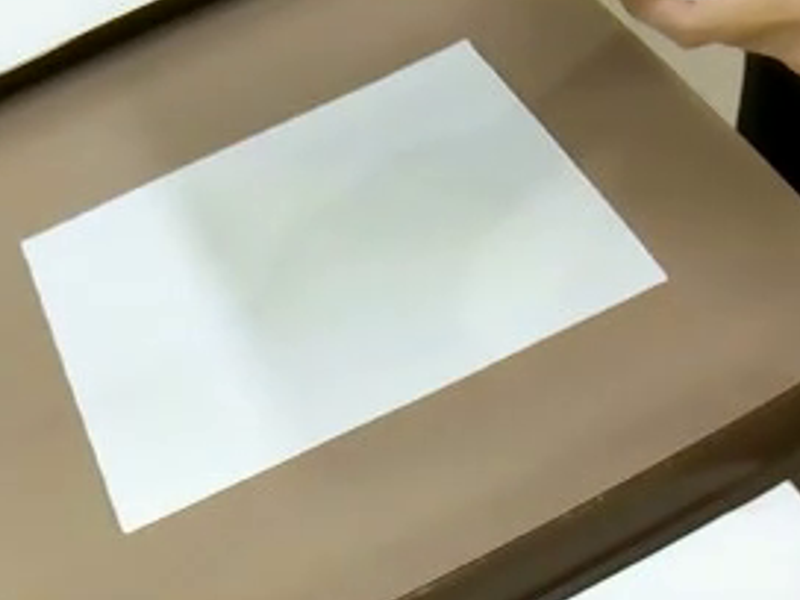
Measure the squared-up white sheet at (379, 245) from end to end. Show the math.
True span ~ 29.4 cm
Edge pixels: (71, 389), (567, 159)
Span in the image = sqrt((567 - 71)**2 + (389 - 159)**2) = 547 px
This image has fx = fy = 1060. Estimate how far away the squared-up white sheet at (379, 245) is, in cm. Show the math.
Depth = focal length * true span / span in the image = 1060 * 29.4 / 547 = 57.0 cm
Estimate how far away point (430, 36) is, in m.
0.625
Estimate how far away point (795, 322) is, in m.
0.468
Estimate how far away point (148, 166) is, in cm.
61.5
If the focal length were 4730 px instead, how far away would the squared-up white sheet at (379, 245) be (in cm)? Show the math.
Depth = focal length * true span / span in the image = 4730 * 29.4 / 547 = 254.2 cm
